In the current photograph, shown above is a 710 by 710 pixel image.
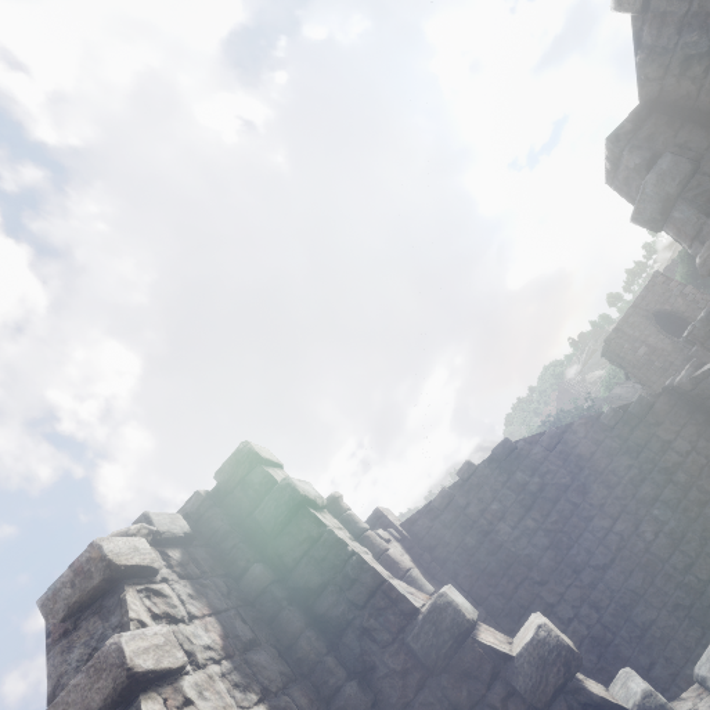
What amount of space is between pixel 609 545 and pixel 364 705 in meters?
10.4

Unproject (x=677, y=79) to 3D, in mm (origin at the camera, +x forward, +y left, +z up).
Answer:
(5715, -4447, 3792)

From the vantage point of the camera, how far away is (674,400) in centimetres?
1284

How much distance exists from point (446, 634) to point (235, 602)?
236 cm

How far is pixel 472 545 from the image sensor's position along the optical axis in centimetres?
1335

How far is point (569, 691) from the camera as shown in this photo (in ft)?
14.1

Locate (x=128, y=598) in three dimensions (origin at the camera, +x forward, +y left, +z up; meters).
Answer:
(4.09, 1.97, -2.13)

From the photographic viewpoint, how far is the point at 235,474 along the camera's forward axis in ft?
21.2

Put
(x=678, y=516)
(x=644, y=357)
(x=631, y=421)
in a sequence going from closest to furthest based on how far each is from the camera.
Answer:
(x=678, y=516), (x=631, y=421), (x=644, y=357)

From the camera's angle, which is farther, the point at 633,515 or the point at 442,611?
the point at 633,515

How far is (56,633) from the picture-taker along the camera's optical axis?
402 centimetres

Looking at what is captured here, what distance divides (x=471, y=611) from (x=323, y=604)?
173 centimetres

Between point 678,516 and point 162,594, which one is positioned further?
point 678,516

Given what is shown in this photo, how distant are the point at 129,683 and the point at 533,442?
1271cm

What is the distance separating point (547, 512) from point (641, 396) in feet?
14.9

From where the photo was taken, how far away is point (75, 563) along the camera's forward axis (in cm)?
426

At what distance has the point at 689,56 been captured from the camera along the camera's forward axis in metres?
5.39

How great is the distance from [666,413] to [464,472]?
20.5 feet

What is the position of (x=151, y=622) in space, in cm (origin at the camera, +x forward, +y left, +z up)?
(405, 175, -231)

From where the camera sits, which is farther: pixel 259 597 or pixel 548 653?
pixel 259 597

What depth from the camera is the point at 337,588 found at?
5429 millimetres

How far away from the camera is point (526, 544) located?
42.2 feet

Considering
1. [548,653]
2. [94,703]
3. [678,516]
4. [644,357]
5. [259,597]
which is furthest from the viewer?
[644,357]
